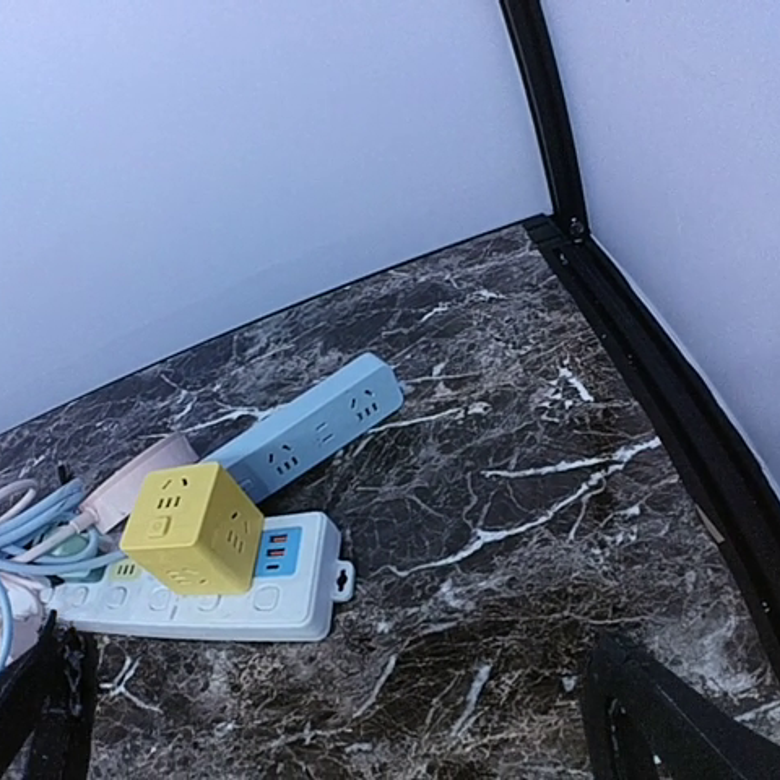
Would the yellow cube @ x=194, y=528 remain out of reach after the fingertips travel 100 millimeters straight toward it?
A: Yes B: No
A
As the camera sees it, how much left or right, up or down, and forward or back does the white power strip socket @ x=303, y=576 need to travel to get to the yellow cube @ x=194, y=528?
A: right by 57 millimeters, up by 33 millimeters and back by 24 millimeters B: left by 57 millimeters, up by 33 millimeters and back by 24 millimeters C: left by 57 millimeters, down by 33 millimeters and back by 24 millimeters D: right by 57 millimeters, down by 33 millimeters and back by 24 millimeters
B
